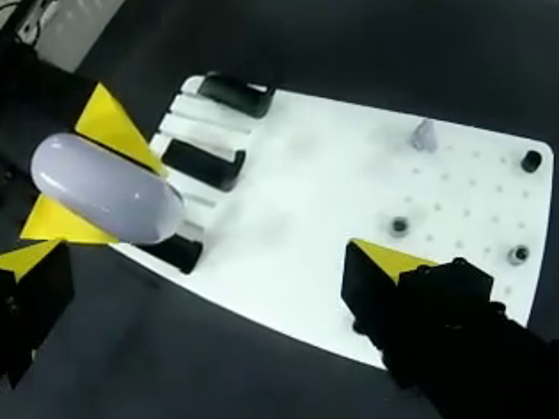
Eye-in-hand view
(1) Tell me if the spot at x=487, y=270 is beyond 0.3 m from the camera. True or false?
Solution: false
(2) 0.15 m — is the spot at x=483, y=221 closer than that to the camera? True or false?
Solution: false
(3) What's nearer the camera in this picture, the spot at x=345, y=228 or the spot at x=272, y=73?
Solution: spot at x=345, y=228
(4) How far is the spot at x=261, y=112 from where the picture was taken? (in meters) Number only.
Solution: 0.261
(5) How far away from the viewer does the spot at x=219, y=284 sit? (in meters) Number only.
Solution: 0.238
